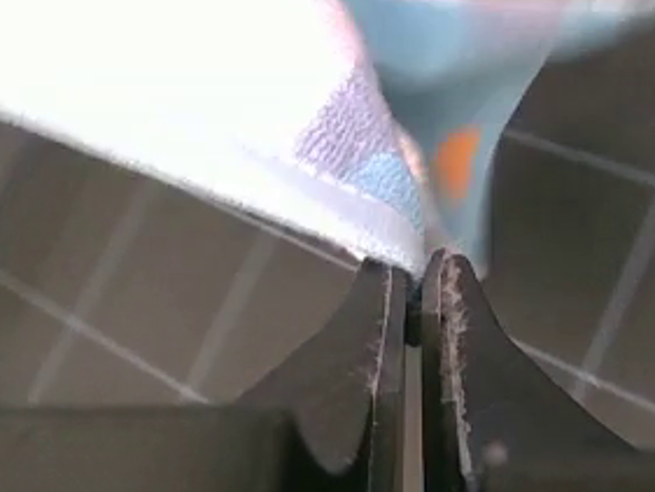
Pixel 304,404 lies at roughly 3.4 in from the camera.
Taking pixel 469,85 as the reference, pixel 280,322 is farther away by 15.0 in.
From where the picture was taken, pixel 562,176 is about 19.5 in away.
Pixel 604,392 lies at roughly 17.9 in from the camera.
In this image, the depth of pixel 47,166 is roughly 26.6 in.
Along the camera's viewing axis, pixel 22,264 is 26.0 in out.
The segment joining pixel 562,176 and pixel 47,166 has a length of 14.8 in.
